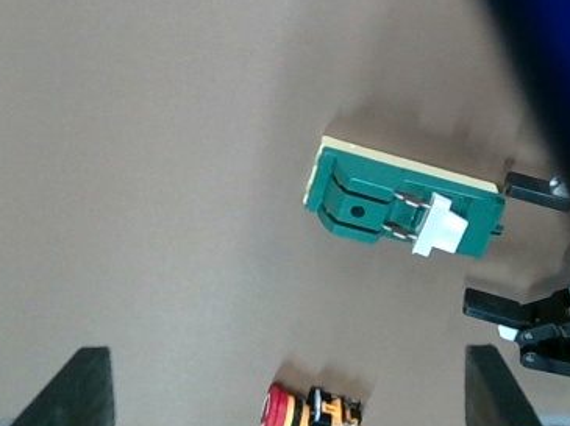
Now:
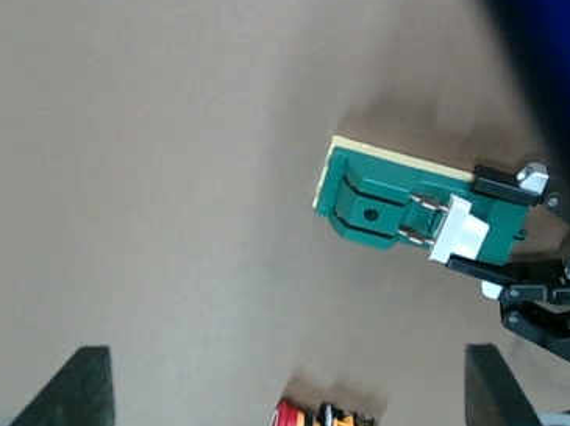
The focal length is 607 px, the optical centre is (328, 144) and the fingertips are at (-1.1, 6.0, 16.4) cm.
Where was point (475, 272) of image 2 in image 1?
[455, 264]
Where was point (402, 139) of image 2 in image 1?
[387, 140]
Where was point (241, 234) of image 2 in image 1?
[235, 229]
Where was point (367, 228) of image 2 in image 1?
[354, 224]
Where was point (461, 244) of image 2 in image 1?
[442, 238]
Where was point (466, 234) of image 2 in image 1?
[446, 230]
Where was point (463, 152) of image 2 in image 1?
[444, 152]
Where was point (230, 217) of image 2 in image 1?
[224, 213]
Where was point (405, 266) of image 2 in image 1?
[390, 259]
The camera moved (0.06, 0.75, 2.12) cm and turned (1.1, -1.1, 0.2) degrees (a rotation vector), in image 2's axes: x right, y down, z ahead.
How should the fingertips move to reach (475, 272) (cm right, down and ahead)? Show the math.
In image 1: (455, 264)
Lens distortion: small
Corrected for the turn = (455, 264) rotated by (-1.1, 1.1, -0.2) degrees = (468, 276)
Shift in x = 468 - 475 = -7 px, too small to triangulate
Depth ≈ 35.9 cm
Right of the camera = (x - centre x) * depth / focal length = (475 - 328) * 35.9 / 607 = 8.7 cm
Down from the camera = (y - centre y) * depth / focal length = (272 - 144) * 35.9 / 607 = 7.6 cm
From the fingertips = (right, down, depth) - fingertips = (8.7, 7.6, 35.9) - (-1.1, 6.0, 16.4) = (9.8, 1.6, 19.5) cm
Would the fingertips close on that exact spot? no
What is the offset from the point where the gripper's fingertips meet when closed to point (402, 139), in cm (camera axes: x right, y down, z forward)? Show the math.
In image 1: (387, 140)
Lens distortion: small
Corrected for the turn = (387, 140) rotated by (-1.1, 1.1, -0.2) degrees = (399, 151)
Shift in y = 151 - 139 = 12 px
Pixels from centre = 151 - 144 = 7 px
Depth = (focal length * move down - pixels from centre * move ahead) / shift = (607 * 0.75 - 7 * 2.12) / 12 = (455.25 - 14.84) / 12 = 440.41 / 12 = 36.7 cm
Right of the camera = (x - centre x) * depth / focal length = (402 - 328) * 36.7 / 607 = 4.5 cm
Down from the camera = (y - centre y) * depth / focal length = (139 - 144) * 36.7 / 607 = -0.3 cm
From the fingertips = (right, down, depth) - fingertips = (4.5, -0.3, 36.7) - (-1.1, 6.0, 16.4) = (5.6, -6.3, 20.3) cm
Would the fingertips close on that exact spot? no
